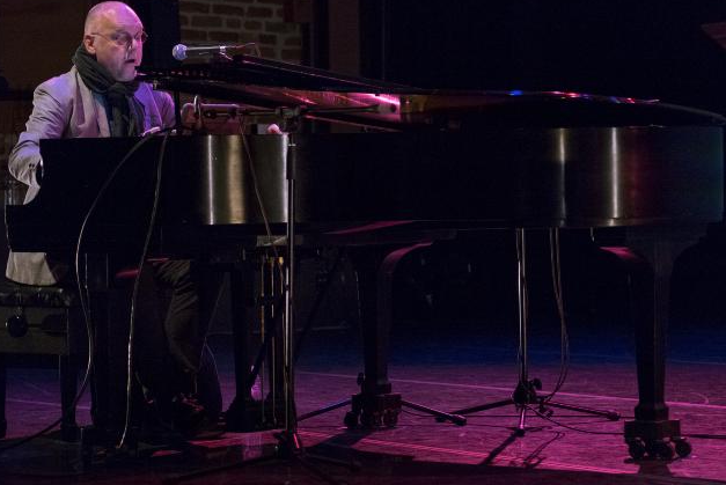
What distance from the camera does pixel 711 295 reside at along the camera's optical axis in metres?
15.6

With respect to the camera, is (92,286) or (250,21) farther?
(250,21)

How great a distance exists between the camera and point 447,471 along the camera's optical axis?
275 inches

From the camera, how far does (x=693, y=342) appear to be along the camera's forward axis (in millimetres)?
13335

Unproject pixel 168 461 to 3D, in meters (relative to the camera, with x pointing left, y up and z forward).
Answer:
(0.56, -0.63, 7.41)

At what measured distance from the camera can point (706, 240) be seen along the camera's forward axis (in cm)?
1553

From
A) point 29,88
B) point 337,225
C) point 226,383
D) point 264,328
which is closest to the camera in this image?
point 337,225

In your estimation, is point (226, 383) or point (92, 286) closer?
point (92, 286)

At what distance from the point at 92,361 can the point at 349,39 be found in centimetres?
893

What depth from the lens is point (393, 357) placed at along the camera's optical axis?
42.5ft

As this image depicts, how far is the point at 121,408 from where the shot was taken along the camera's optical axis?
7.21 m

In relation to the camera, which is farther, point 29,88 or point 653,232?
point 29,88

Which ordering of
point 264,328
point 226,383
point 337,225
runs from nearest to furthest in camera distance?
point 337,225
point 264,328
point 226,383

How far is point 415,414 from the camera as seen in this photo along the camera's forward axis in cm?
913

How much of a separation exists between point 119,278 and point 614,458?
4.85ft

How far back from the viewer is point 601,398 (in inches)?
387

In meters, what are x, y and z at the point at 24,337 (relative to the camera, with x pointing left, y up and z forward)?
(1.09, -0.30, 8.29)

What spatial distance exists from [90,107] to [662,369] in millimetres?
2213

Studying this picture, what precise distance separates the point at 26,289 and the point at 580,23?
776 cm

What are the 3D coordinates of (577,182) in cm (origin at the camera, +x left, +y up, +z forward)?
(-57, 16, 681)

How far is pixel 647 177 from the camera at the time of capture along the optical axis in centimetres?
687

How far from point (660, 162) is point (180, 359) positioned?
71.6 inches

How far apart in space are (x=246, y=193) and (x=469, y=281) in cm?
994
